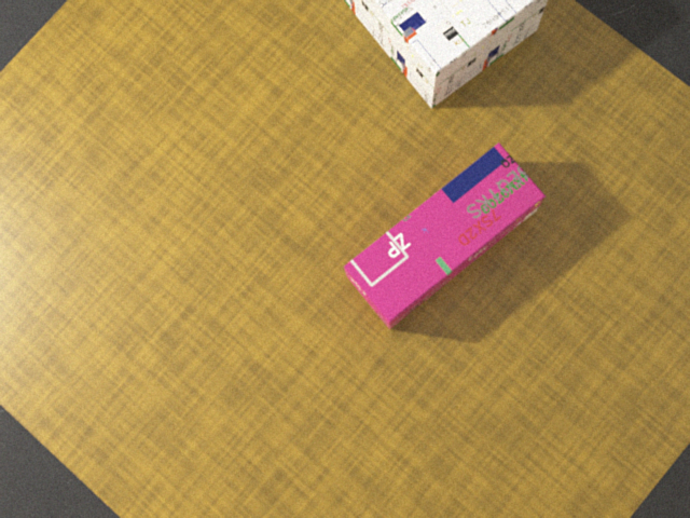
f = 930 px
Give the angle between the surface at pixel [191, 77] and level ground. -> Approx. 0 degrees.
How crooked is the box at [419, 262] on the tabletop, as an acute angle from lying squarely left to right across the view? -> Approx. 39 degrees.
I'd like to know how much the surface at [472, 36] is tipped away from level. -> Approx. 1 degree.
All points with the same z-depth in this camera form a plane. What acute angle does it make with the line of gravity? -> Approx. 80 degrees.
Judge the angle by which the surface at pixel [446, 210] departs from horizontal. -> Approx. 0 degrees.
